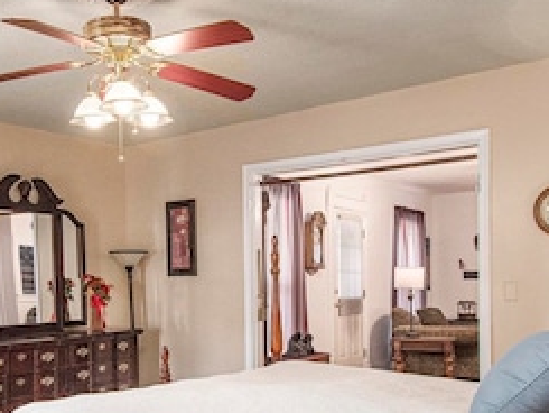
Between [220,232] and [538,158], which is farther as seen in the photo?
[220,232]

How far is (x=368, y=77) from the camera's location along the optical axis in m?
4.15

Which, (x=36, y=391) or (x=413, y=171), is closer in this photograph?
(x=36, y=391)

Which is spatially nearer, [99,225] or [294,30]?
[294,30]

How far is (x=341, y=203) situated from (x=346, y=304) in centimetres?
116

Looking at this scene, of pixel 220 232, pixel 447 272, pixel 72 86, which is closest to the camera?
pixel 72 86

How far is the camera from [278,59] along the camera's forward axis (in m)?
3.67

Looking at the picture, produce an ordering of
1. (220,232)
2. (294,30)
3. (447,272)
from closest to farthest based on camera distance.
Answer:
1. (294,30)
2. (220,232)
3. (447,272)

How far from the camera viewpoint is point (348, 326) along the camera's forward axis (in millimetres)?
7637

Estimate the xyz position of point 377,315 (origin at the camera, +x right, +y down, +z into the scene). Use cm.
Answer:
(123, 140, 832)

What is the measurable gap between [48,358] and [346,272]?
412 cm

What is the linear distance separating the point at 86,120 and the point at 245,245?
102 inches

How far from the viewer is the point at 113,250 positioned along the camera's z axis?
5.43m

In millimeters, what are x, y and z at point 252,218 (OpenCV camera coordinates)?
(-206, 113, 5068)

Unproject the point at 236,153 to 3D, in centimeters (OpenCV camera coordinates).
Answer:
(-34, -40, 516)

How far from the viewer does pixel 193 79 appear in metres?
2.71

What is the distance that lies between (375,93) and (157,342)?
2.70 metres

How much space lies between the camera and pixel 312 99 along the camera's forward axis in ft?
15.0

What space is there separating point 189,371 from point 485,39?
329 centimetres

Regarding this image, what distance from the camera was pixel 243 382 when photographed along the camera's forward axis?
114 inches

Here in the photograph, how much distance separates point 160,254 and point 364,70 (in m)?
2.41

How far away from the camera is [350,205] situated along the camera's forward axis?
7748 mm

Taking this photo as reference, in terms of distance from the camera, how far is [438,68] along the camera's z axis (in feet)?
13.3
